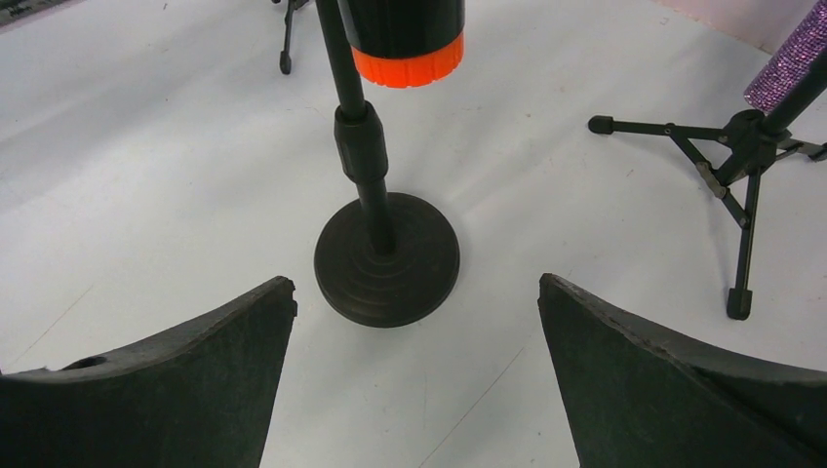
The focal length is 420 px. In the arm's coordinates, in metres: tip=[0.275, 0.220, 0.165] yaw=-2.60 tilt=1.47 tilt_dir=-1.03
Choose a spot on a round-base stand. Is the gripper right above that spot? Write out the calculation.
Round-base stand: pixel (383, 290)
Spot straight below the gripper: (426, 388)
Offset right in the image ~ -0.029 m
Offset up in the image ~ 0.065 m
Image right, in the arm's axes = (cos(yaw), sin(yaw)) = (cos(-2.60), sin(-2.60)) = (-0.857, -0.516)
Image up, in the arm's axes = (-sin(yaw), cos(yaw)) = (0.516, -0.857)
Move = offset right * image right + offset up * image up = -0.029 * (-0.857, -0.516) + 0.065 * (0.516, -0.857) = (0.058, -0.041) m
Goal = tip + move = (0.275, 0.220) + (0.058, -0.041) = (0.333, 0.179) m
Distance to move = sqrt(0.058**2 + (-0.041)**2) = 0.071 m
Lined up (within 0.02 m)? 0.071 >= 0.02, so no
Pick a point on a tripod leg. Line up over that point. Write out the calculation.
Tripod leg: pixel (739, 301)
Spot straight below the gripper: (426, 388)
Offset right in the image ~ 0.216 m
Offset up in the image ~ 0.050 m
Image right, in the arm's axes = (cos(yaw), sin(yaw)) = (cos(-2.60), sin(-2.60)) = (-0.857, -0.516)
Image up, in the arm's axes = (-sin(yaw), cos(yaw)) = (0.516, -0.857)
Move = offset right * image right + offset up * image up = 0.216 * (-0.857, -0.516) + 0.050 * (0.516, -0.857) = (-0.159, -0.154) m
Goal = tip + move = (0.275, 0.220) + (-0.159, -0.154) = (0.116, 0.066) m
Distance to move = sqrt((-0.159)**2 + (-0.154)**2) = 0.221 m
Lined up to begin with (within 0.02 m)? 0.221 >= 0.02, so no
